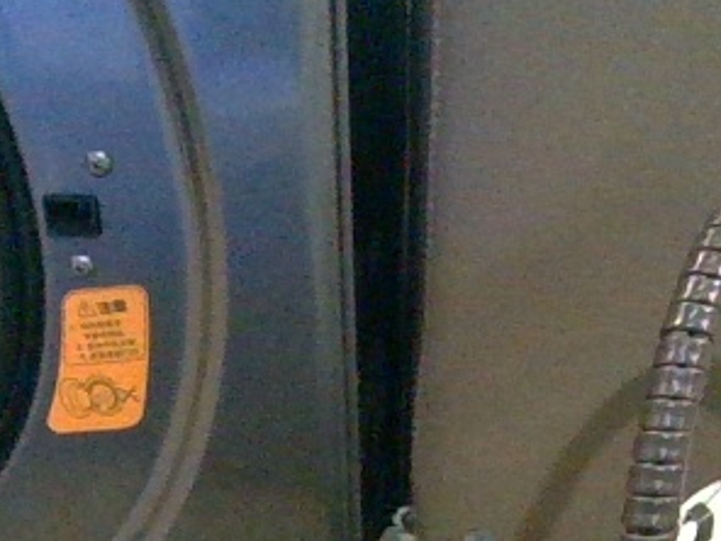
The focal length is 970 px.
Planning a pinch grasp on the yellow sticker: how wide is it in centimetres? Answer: 3.3 cm
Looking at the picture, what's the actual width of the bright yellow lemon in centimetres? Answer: can't see any bright yellow lemon
